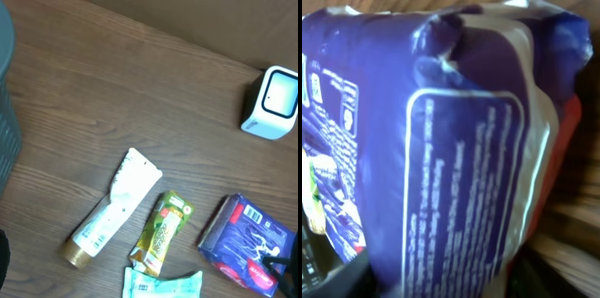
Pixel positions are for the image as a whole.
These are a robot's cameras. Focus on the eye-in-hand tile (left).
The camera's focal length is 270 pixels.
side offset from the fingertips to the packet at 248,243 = 17.2 cm to the right.
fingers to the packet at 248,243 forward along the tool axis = 26.1 cm.
